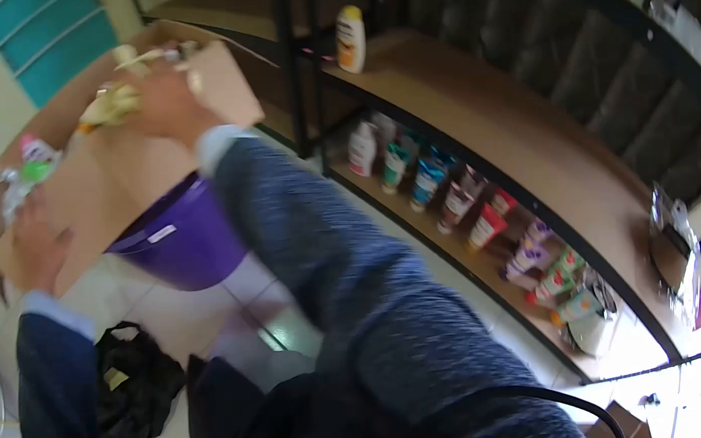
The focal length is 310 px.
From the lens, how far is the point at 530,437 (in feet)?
0.376

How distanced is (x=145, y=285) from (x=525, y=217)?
122.3 centimetres

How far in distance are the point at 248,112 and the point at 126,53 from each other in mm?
233

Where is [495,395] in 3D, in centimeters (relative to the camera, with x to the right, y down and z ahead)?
(8.3, 9.3, 13.8)

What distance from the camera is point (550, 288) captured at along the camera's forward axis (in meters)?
0.717

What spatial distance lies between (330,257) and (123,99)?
0.319 m

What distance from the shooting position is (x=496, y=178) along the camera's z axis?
0.625m

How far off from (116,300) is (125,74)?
85.7 cm

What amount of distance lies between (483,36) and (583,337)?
98.7 cm

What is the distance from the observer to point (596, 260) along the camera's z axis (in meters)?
0.492

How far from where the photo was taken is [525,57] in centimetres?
77.7

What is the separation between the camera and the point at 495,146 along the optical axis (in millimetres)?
583

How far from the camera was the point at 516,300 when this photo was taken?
2.685 feet

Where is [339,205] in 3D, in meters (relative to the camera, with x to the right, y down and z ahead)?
(-0.009, -0.010, 0.237)

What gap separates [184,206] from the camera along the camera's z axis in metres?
0.510

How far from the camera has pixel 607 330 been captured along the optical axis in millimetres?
690

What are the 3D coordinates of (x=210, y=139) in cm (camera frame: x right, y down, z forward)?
(-12.4, -7.5, 25.6)
